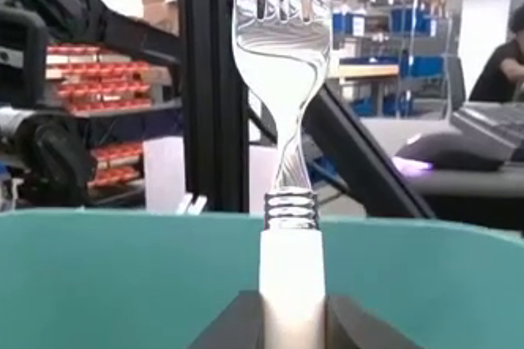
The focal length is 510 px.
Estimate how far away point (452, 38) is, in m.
4.368
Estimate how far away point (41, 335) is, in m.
0.265
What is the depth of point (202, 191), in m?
0.335
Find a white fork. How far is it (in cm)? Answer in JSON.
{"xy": [281, 27], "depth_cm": 10.5}
